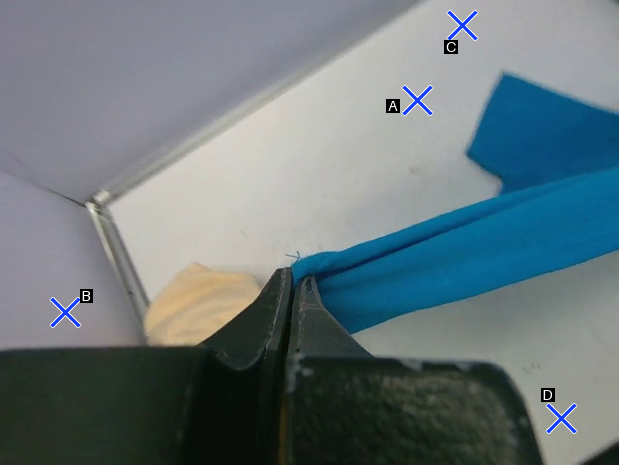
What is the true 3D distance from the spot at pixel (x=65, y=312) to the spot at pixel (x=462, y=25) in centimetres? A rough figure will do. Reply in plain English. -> Straight line: 78 centimetres.
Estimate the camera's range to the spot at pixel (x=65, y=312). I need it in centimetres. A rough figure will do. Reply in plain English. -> The spot at pixel (x=65, y=312) sits about 53 centimetres away.
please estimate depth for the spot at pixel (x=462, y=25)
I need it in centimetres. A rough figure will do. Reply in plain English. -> Around 65 centimetres.
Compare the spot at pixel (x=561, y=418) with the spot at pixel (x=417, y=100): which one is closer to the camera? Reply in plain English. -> The spot at pixel (x=561, y=418) is in front.
